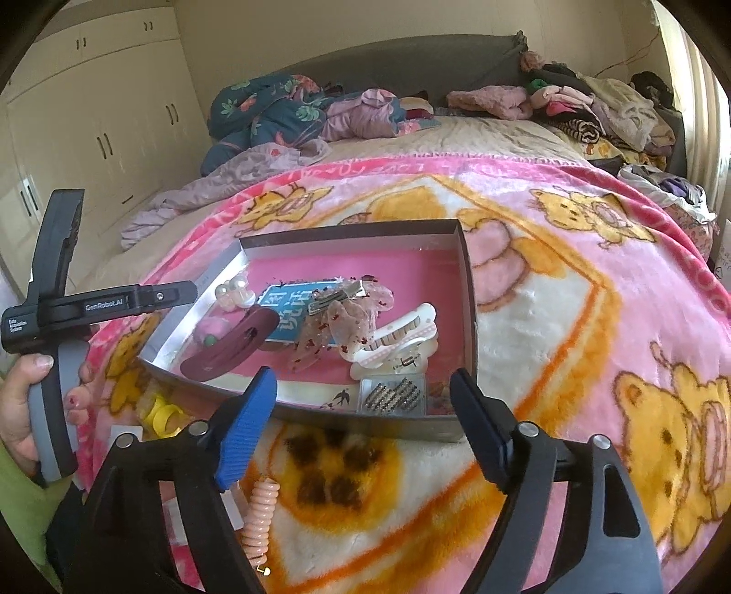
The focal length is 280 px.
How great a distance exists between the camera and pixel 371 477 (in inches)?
5.93

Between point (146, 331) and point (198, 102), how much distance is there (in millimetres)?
2979

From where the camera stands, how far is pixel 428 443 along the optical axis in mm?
160

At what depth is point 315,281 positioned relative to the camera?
0.309 metres

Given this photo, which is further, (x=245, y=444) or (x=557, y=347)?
(x=557, y=347)

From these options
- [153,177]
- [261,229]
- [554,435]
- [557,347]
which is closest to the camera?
[554,435]

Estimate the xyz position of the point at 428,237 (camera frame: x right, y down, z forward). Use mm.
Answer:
(74, -71, 309)

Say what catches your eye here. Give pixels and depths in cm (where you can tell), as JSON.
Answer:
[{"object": "peach spiral hair tie", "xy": [260, 517]}, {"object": "blanket", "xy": [571, 365], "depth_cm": 16.5}]

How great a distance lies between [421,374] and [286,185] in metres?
0.594

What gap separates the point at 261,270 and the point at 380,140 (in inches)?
35.12

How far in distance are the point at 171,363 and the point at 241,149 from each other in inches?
46.73

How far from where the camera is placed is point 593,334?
17.9cm

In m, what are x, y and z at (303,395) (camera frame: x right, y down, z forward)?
(-0.046, 0.072, 0.202)

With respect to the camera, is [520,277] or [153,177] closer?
[520,277]

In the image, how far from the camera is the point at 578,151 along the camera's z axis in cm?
91.7

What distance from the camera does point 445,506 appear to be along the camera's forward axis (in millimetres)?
126

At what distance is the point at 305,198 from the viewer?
0.537 m

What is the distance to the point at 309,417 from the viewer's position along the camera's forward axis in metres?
0.164
